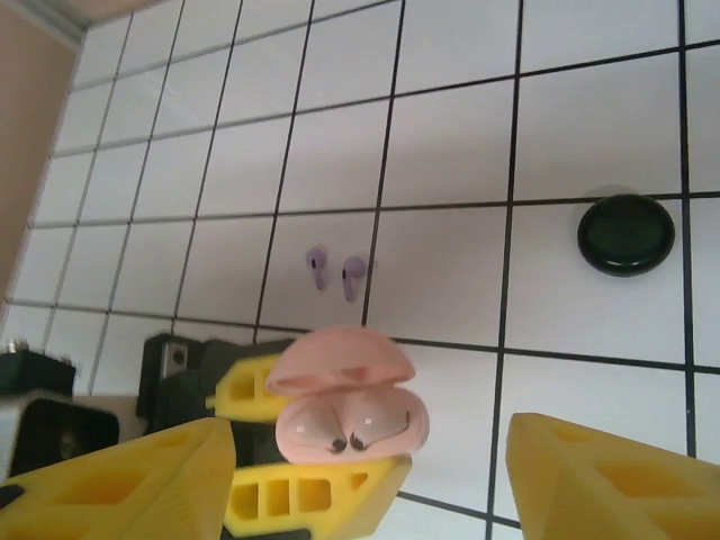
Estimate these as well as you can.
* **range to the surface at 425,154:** 34.4 centimeters
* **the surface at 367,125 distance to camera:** 37.5 centimeters
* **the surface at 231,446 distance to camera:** 9.2 centimeters
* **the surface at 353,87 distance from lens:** 39.1 centimeters
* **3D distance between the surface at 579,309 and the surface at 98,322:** 45.9 centimeters
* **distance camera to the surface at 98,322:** 46.9 centimeters
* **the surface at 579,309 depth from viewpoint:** 27.0 centimeters
